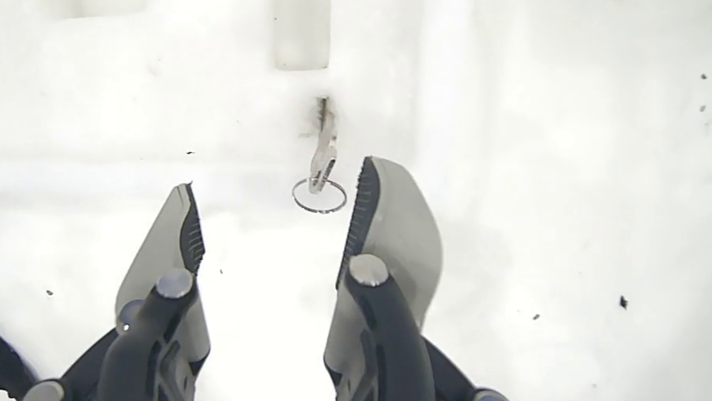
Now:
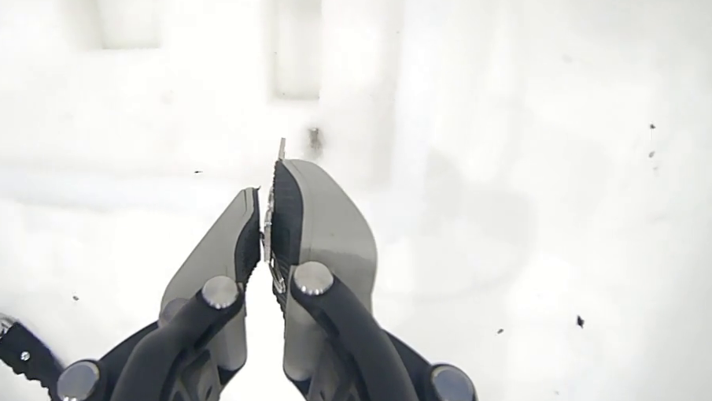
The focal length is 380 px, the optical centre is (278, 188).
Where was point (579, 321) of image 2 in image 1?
[622, 302]
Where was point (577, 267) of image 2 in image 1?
[617, 241]
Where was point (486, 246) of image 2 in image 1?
[520, 220]
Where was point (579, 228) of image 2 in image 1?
[621, 195]
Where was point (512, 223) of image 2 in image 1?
[549, 191]
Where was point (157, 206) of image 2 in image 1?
[149, 171]
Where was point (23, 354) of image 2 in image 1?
out of view
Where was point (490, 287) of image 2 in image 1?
[523, 267]
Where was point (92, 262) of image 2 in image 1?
[69, 250]
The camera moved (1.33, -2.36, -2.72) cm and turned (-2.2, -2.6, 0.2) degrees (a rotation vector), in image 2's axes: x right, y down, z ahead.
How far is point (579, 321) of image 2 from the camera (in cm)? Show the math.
Match in image 1: (622, 302)
Lens distortion: too large to triangulate
Estimated depth ≈ 20.6 cm
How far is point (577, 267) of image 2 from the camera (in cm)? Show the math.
Match in image 1: (617, 241)
Lens distortion: too large to triangulate
Estimated depth ≈ 19.5 cm
